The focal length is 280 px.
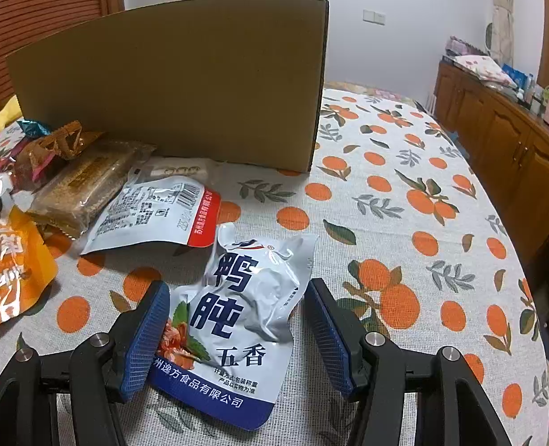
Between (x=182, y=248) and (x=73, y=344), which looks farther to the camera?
(x=182, y=248)

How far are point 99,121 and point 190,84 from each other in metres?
0.096

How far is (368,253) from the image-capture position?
15.2 cm

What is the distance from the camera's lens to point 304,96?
15.8cm

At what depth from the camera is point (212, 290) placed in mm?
108

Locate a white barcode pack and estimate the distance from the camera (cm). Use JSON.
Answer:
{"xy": [155, 211], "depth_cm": 13.6}

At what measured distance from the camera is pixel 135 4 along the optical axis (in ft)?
4.847

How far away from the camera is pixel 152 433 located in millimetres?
76

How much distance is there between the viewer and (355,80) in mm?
1896

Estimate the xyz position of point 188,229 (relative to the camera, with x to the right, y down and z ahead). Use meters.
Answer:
(-0.041, 0.003, 0.128)

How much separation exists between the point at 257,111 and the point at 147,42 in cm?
8.9

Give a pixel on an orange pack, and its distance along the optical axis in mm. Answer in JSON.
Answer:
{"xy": [8, 269], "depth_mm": 102}

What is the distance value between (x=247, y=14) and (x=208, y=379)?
0.596ft

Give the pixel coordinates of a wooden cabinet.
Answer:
(512,135)

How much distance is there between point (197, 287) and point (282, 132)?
115 millimetres

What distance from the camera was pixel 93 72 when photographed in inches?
6.00

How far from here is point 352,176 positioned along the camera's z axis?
8.13 inches

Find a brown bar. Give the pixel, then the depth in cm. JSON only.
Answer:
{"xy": [88, 184], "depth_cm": 15.1}

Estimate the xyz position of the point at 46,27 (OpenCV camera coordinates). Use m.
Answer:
(-0.805, -0.729, 0.541)

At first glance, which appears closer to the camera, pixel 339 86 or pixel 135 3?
pixel 339 86

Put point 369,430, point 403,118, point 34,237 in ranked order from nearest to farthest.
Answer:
point 369,430, point 34,237, point 403,118
